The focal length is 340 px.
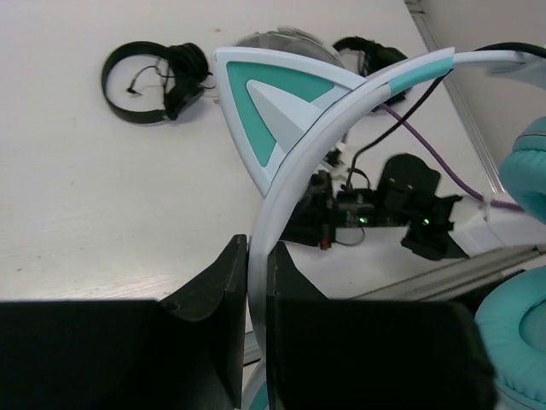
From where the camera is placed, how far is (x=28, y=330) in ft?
0.11

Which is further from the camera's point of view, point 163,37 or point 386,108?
point 386,108

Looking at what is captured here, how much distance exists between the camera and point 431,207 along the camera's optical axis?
1.463 ft

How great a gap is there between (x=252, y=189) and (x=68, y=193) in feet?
0.90

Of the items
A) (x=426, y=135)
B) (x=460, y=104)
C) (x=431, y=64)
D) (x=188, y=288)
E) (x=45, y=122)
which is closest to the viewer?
(x=188, y=288)

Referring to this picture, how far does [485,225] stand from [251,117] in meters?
0.38

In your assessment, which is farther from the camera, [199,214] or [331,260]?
[331,260]

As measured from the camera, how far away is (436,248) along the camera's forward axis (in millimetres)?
440

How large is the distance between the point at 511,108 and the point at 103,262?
34.87 inches

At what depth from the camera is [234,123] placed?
12.0 centimetres

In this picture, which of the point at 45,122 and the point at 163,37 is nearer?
the point at 45,122

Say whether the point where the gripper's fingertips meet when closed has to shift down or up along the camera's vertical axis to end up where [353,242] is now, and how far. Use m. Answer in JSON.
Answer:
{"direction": "down", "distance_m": 0.043}

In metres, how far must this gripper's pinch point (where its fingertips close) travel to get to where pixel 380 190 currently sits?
0.32

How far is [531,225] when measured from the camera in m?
0.35

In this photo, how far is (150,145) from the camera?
1.759 feet

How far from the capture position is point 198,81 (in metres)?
0.55

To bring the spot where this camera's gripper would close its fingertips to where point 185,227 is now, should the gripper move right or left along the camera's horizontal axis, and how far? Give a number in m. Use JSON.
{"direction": "left", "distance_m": 0.127}

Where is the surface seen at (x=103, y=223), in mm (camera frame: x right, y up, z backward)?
(-243, -22, -478)

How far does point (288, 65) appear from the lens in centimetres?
11.3

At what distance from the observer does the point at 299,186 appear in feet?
0.41

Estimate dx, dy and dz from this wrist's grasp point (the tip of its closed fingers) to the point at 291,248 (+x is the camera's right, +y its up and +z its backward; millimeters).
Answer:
(36, -49, -401)

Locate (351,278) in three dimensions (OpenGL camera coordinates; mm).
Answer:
(133, -119, -566)

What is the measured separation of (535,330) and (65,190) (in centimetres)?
53.6

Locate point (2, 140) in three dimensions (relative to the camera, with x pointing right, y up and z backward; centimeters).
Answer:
(-38.7, 9.7, -47.4)

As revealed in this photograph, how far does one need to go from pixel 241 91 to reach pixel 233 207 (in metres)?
0.43

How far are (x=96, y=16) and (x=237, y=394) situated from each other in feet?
2.30

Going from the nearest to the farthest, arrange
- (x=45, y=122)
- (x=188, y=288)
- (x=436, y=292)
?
(x=188, y=288)
(x=45, y=122)
(x=436, y=292)
